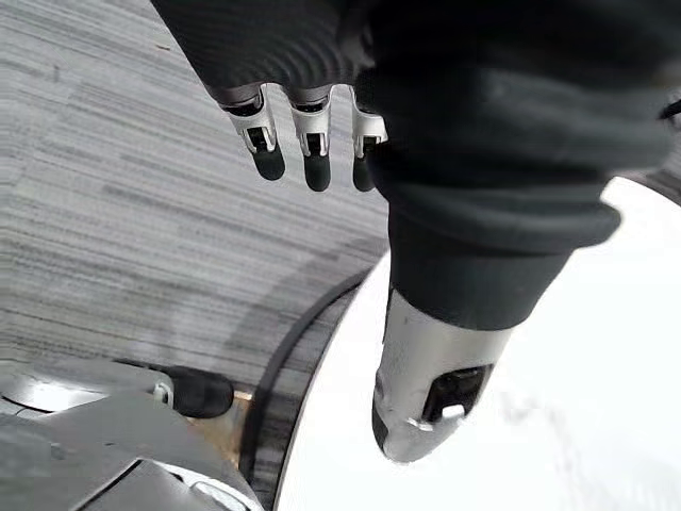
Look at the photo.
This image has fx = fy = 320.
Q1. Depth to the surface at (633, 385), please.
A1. Somewhere near 30.6cm.

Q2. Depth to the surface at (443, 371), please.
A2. Somewhere near 7.7cm.

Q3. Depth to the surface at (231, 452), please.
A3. Somewhere near 51.5cm.

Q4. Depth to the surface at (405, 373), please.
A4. Somewhere near 8.2cm.

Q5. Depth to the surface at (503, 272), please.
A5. Somewhere near 6.1cm.

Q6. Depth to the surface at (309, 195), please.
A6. Somewhere near 69.8cm.

